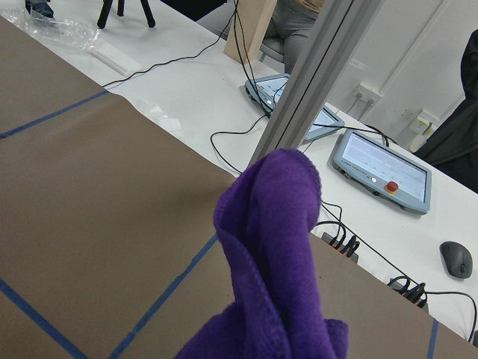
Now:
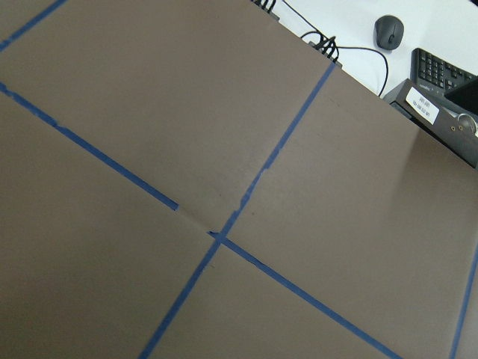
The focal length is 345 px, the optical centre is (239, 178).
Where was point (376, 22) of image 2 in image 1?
[441, 248]
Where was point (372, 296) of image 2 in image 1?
out of view
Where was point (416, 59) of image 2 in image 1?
out of view
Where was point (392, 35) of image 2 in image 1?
[463, 264]
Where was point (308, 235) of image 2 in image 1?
out of view
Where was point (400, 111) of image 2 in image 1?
out of view
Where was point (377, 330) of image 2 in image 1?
out of view
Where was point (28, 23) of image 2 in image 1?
[151, 310]
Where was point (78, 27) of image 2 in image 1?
[198, 309]
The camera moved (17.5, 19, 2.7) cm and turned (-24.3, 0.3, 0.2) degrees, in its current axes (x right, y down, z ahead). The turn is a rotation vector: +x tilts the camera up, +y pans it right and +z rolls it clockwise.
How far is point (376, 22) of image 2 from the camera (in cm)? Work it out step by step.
In image 1: (441, 248)
Lens distortion: small
With the camera's turn undone = (441, 248) rotated by (24.3, -0.3, -0.2) degrees = (440, 99)
Shift in y = 99 − 22 = 77 px
Pixels from centre = 99 − 178 = -79 px
Depth = (focal length × move down − pixels from centre × move ahead) / shift = (345 × 19 − (-79) × 2.7) / 77 = (6555 − (-213.3)) / 77 = 6768.3 / 77 = 87.9 cm
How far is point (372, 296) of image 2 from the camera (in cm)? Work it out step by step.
In image 1: out of view, so can't triangulate
Estimated depth ≈ 51.7 cm
